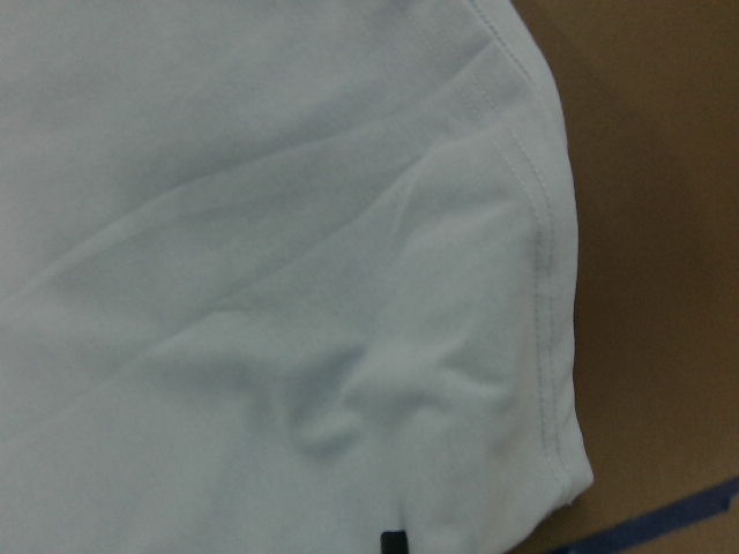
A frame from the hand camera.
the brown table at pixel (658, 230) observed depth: 18.8cm
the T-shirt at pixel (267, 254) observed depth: 21.7cm
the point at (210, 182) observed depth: 22.1cm
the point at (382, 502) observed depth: 19.3cm
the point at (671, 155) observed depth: 18.8cm
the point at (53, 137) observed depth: 22.9cm
